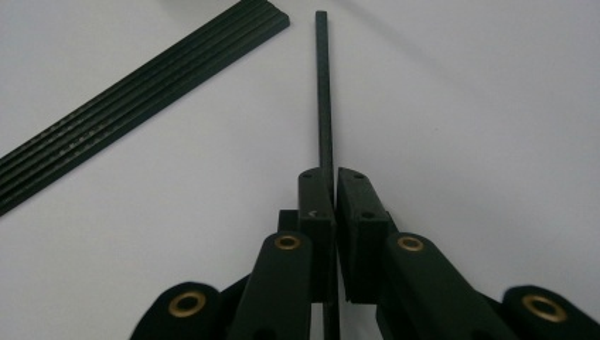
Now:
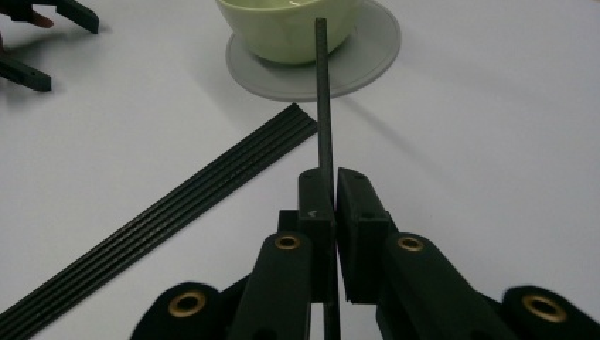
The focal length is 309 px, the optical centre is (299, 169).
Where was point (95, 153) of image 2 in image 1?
out of view
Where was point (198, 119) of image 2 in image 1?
[129, 16]
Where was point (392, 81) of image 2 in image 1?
out of view
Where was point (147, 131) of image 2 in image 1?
[60, 31]
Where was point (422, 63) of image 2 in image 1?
out of view
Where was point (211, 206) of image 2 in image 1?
[139, 123]
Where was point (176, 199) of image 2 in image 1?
[90, 114]
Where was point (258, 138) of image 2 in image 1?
[206, 35]
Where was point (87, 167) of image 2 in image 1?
out of view
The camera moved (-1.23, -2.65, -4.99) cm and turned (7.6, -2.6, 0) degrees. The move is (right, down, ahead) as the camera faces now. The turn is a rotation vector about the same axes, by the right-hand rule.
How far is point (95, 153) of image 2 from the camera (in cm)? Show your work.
In image 1: out of view, so can't triangulate
Estimated depth ~ 24.4 cm
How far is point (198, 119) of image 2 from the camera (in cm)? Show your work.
In image 1: (129, 16)
Lens distortion: small
Corrected for the turn = (129, 16) rotated by (-7.6, 2.6, 0) degrees = (155, 67)
Shift in y = 67 - 119 = -52 px
Pixels from centre = 67 - 169 = -102 px
Depth = (focal length * move down - pixels from centre * move ahead) / shift = (309 * (-2.65) - (-102) * (-4.99)) / (-52) = (-818.85 - 508.98) / (-52) = -1327.83 / (-52) = 25.5 cm
